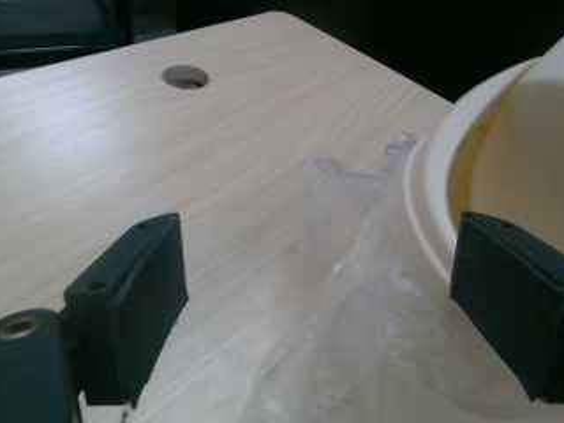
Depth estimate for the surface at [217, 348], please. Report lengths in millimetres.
227 millimeters
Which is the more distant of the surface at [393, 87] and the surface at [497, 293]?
The surface at [393, 87]
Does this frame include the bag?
Yes
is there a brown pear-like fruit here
No
